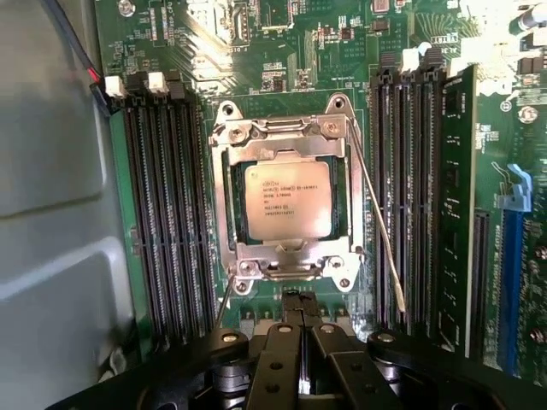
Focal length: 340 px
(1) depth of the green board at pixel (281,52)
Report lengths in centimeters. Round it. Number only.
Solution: 17
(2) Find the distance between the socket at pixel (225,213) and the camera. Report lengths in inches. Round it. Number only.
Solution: 7
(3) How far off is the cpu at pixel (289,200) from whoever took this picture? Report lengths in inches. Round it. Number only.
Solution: 7
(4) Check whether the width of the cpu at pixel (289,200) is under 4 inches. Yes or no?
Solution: yes
